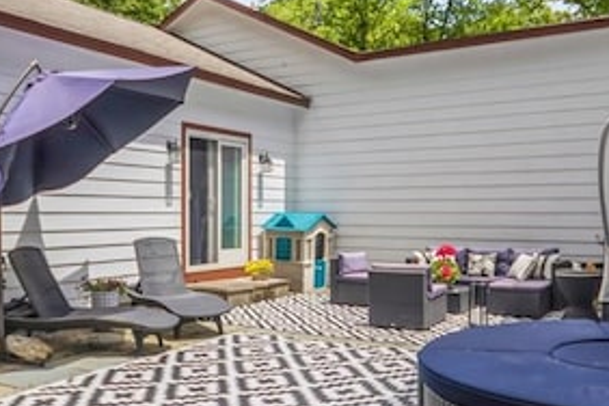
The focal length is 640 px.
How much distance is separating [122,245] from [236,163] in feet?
8.55

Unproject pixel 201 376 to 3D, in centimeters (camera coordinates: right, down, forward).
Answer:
(-83, 137, 513)

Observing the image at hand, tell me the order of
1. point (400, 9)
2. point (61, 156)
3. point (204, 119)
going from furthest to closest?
point (400, 9)
point (204, 119)
point (61, 156)

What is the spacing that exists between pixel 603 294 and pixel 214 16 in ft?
28.9

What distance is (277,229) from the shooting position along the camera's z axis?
10036mm

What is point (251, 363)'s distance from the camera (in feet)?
18.2

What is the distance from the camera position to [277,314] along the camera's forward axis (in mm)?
7943

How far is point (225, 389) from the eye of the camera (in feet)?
15.7

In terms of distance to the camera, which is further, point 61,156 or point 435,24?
point 435,24

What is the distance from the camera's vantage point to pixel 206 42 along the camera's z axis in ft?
39.3

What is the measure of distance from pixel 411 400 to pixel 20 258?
3.66 metres

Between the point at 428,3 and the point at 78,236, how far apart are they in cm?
1521

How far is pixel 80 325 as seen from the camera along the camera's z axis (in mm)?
5683

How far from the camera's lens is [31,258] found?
19.3ft

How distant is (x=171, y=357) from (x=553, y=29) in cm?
685

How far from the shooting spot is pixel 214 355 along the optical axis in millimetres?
5841

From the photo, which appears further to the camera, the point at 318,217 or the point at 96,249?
the point at 318,217

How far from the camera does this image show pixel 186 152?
8.76 m

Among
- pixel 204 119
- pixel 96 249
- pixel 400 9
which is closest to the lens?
pixel 96 249

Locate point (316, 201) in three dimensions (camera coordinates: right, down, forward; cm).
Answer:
(17, -3, 1116)

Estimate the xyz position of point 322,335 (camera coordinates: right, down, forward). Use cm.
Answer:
(17, 136, 674)

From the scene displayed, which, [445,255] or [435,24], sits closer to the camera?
[445,255]

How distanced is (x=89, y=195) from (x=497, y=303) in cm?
498
